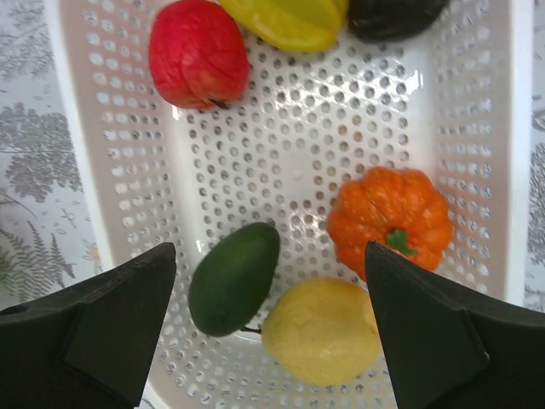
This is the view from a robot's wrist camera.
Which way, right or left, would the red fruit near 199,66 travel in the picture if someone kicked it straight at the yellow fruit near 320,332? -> Right
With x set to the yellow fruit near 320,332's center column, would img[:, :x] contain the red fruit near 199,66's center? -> Yes
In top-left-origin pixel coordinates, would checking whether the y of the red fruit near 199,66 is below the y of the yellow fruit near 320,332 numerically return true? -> Yes
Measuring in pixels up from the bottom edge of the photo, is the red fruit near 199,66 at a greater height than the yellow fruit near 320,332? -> Yes
